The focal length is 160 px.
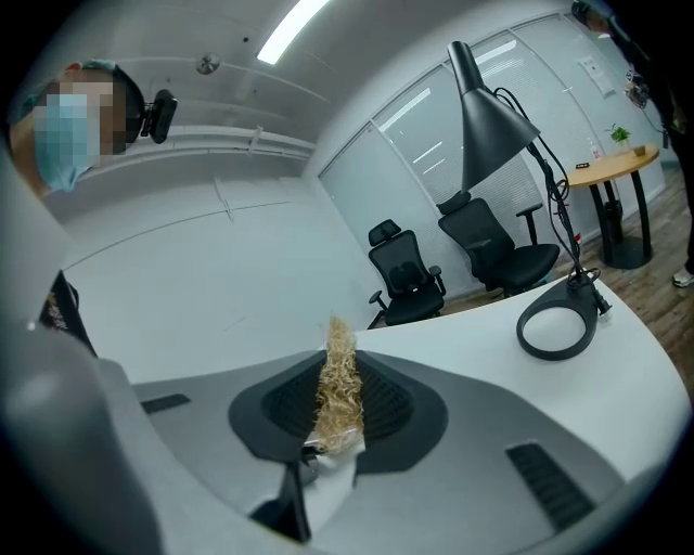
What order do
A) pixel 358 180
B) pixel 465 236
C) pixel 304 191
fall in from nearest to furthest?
1. pixel 465 236
2. pixel 358 180
3. pixel 304 191

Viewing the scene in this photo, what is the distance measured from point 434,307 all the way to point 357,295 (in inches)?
50.26

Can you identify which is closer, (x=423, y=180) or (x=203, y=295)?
(x=203, y=295)

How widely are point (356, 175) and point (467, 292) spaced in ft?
6.681

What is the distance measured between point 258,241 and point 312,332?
1.130m

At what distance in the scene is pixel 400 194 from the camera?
1.772 m

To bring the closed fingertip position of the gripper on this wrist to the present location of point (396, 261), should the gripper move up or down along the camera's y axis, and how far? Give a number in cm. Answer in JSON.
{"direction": "up", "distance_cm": 14.8}

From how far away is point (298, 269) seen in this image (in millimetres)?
1822

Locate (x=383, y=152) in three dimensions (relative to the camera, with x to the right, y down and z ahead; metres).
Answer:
(0.449, -1.413, 1.668)

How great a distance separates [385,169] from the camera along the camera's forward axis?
5.729 ft

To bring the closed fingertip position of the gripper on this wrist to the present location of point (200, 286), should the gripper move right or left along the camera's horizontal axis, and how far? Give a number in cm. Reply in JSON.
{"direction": "left", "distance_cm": 120.6}

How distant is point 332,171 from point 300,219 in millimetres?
837

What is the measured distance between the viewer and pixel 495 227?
3.500 ft

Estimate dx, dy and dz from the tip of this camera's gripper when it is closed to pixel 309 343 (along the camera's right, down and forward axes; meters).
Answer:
(-0.362, 0.687, 1.475)

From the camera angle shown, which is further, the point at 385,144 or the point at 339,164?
the point at 339,164

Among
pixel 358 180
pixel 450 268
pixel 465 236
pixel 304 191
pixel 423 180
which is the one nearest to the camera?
pixel 465 236

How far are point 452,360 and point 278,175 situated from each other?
2785 mm

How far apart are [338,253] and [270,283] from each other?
110.1 centimetres

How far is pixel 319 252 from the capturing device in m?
2.111

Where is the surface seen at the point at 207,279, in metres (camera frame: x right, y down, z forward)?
(-1.182, 0.068, 1.161)

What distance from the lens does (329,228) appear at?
2.408m

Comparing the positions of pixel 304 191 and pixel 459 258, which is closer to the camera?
pixel 459 258

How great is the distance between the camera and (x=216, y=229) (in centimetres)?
134.2

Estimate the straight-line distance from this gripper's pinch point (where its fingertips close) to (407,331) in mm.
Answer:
426

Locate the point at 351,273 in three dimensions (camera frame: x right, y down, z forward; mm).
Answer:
(92, 36, 2367)

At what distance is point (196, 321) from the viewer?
0.994 metres

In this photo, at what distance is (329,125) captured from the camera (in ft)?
6.045
